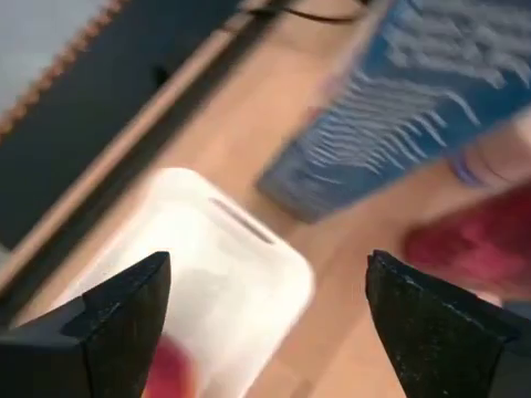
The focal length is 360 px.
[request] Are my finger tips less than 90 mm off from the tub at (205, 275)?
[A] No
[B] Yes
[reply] A
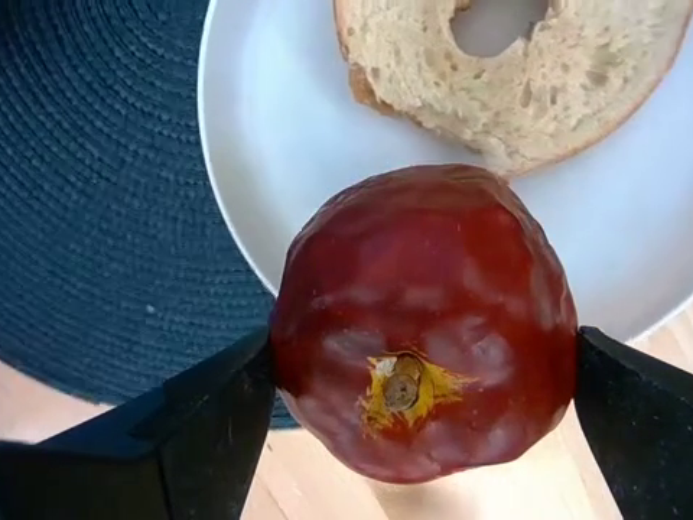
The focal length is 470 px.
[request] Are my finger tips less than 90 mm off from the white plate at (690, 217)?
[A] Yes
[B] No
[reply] B
